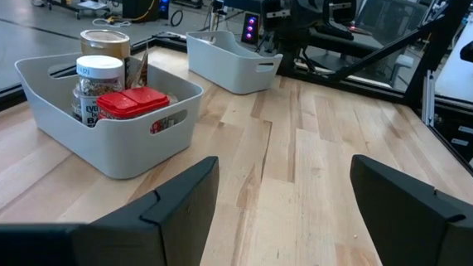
How far do I need to slide sideways to line up with the red-lidded jar located at (129, 103)? Use mm.
Roughly 146 mm to the left.
After a 100 mm push forward along its pointing axis, is the end effector still shy of the red-lidded jar located at (129, 103)? Return a boolean.
True
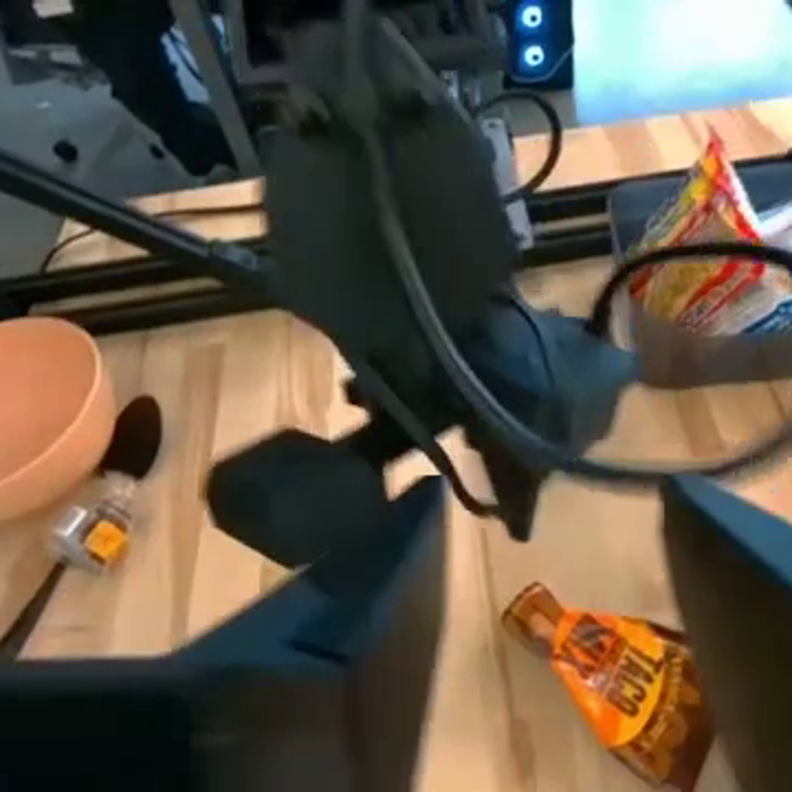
How far do I need to slide sideways to line up with the food packet located at (621, 658)? Use mm.
Roughly 51 mm to the right.
After a 100 mm push forward along its pointing axis, is the end effector still shy of the food packet located at (621, 658)? Return a boolean.
True
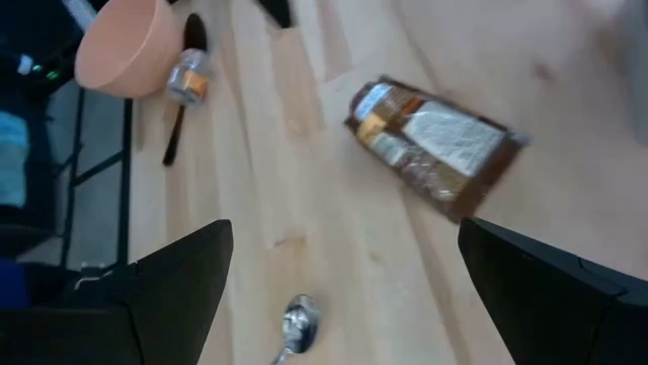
How far do I need to slide sideways to line up with the food packet located at (449, 150)? Use mm.
Roughly 85 mm to the right.
After a 80 mm push forward along its pointing axis, is the end effector still shy of the food packet located at (449, 150)? Return a boolean.
True
